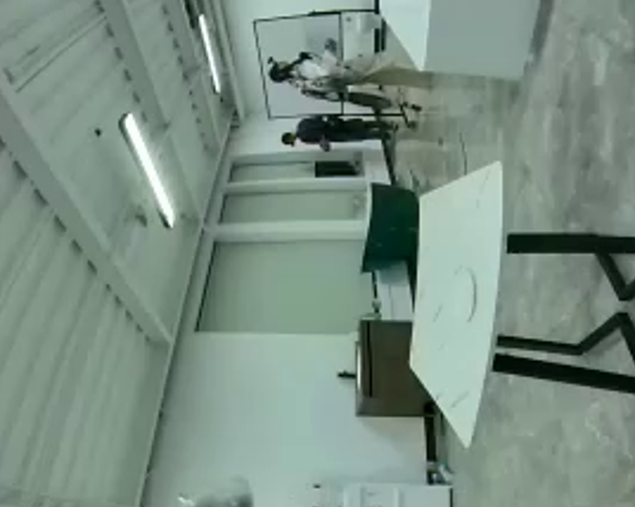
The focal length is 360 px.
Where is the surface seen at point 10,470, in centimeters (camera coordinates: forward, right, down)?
(139.4, -186.5, 124.5)

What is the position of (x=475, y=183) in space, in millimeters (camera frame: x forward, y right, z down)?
(1017, 432, -201)

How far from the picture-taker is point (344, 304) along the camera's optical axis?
177.96 inches

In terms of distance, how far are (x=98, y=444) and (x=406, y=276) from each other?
3919 mm

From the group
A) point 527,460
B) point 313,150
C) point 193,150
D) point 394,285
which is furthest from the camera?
point 313,150

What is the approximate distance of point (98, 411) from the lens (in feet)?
8.051

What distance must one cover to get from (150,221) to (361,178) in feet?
10.999

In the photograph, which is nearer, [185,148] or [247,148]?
[185,148]

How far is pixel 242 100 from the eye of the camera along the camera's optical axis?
6431mm

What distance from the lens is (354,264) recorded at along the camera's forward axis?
4.987m

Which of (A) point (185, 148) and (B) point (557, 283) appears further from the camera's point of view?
(A) point (185, 148)

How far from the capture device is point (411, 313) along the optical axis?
13.849ft

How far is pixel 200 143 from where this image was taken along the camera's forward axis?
18.669 ft

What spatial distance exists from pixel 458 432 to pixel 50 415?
8.308ft

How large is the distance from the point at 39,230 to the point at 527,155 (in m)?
3.082

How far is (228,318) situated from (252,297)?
435 mm

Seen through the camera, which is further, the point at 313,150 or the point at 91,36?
the point at 313,150

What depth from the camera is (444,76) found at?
3.479 m

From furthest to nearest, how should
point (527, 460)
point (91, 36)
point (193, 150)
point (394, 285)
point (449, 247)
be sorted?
point (193, 150)
point (394, 285)
point (91, 36)
point (527, 460)
point (449, 247)

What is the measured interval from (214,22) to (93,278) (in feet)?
15.220

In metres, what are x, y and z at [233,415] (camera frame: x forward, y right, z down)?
(3.323, -0.831, 1.647)

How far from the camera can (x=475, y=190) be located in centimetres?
101.9

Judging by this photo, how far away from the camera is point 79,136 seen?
2.578 meters
